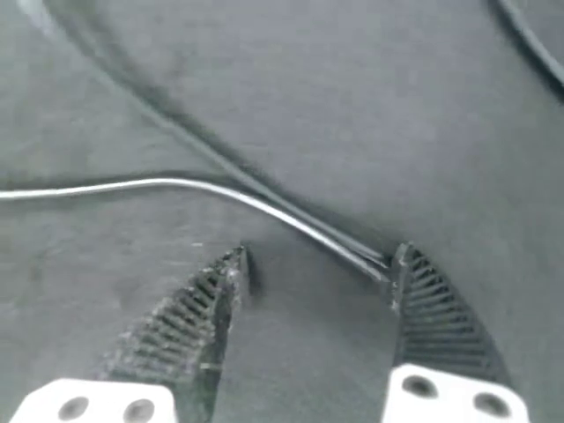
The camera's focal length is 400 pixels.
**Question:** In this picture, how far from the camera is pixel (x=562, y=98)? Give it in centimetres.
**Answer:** Roughly 11.4 centimeters.

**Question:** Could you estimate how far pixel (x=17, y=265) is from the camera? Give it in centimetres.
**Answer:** Roughly 12.4 centimeters.

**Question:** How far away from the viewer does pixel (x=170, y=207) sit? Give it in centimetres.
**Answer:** Roughly 12.0 centimeters.

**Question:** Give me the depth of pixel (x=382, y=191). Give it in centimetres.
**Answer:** Roughly 12.0 centimeters.

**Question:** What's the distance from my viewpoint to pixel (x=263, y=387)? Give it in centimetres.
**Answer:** Roughly 13.7 centimeters.

